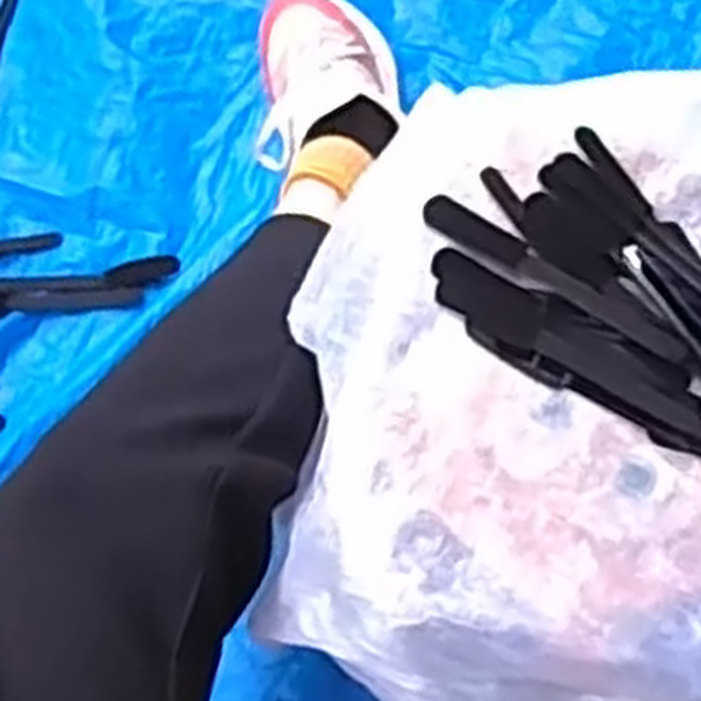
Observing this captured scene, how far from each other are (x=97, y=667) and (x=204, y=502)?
3.21 inches

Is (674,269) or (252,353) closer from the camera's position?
(674,269)

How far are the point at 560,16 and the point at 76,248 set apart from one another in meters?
0.403

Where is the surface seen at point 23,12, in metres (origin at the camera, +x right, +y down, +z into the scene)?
(-0.255, -0.265, 1.006)

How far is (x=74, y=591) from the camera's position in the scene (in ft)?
1.778

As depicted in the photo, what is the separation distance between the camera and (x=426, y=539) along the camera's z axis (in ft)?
1.898

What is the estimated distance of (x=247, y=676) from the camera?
80.7cm

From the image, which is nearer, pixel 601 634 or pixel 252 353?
pixel 601 634

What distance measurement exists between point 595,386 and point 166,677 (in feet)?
0.754

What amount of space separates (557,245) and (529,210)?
2.2cm

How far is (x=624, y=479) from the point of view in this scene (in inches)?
23.07

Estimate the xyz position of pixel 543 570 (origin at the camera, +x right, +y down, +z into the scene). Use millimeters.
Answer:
(86, 98, 571)

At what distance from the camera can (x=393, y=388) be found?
1.988 ft

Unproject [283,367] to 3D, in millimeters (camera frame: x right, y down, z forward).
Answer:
(-34, 8, 678)

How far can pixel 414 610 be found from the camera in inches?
22.31

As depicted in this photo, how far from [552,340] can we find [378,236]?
10.9 centimetres

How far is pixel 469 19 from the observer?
0.965 m

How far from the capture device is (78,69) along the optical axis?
0.964m

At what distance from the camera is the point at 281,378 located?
0.672 metres

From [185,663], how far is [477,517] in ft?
0.462
